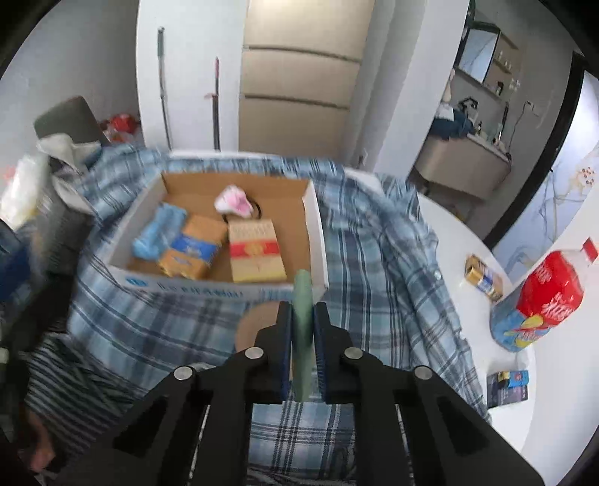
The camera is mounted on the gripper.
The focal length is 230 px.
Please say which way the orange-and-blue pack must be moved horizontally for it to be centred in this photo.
Right
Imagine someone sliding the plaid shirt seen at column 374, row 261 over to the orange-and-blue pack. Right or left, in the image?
Left
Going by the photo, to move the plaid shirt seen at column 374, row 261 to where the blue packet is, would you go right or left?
Left
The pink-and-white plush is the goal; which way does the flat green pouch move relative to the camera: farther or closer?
Farther
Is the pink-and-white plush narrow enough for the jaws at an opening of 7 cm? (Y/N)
Y
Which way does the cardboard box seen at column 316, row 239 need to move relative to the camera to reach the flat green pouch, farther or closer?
Closer
